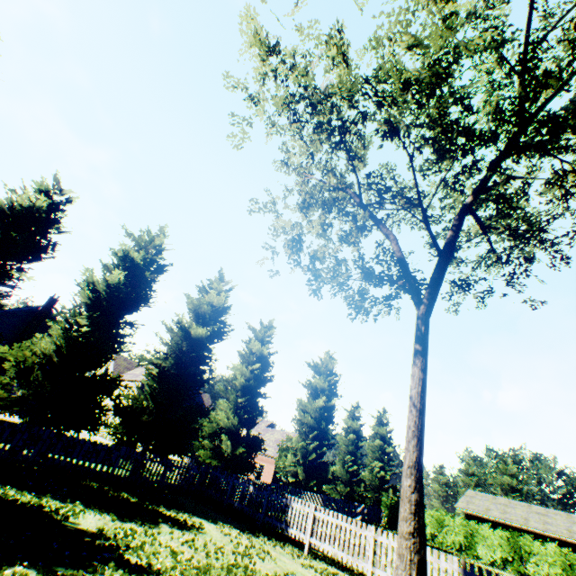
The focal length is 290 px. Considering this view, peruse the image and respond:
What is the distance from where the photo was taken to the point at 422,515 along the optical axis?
7812 mm

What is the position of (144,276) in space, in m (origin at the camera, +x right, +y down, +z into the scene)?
(-7.62, -0.60, 15.28)

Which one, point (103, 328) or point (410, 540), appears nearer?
point (410, 540)

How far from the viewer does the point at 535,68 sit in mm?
9742

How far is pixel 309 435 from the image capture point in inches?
1070

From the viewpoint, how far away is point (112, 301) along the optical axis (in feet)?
47.0

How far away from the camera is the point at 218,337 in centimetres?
1852

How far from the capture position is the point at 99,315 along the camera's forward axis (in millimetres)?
14305

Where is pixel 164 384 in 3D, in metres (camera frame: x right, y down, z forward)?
(-6.84, 5.35, 15.93)

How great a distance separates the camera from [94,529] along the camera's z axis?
6531 mm

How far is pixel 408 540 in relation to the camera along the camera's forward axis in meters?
7.52

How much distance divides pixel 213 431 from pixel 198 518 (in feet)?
32.8

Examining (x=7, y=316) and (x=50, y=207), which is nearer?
(x=50, y=207)

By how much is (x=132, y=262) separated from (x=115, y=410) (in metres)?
7.50

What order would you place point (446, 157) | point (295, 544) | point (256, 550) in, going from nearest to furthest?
point (256, 550) < point (295, 544) < point (446, 157)

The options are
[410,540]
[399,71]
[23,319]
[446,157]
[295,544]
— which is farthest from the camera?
[23,319]

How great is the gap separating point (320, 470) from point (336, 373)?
865 cm

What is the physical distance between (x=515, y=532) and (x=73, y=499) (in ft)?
115

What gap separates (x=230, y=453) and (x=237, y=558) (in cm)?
1200

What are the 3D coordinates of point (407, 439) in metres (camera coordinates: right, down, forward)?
(3.68, 4.68, 8.88)

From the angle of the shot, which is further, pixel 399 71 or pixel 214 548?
pixel 399 71

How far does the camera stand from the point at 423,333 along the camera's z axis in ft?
34.0

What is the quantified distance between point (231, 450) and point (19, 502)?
13.7 m
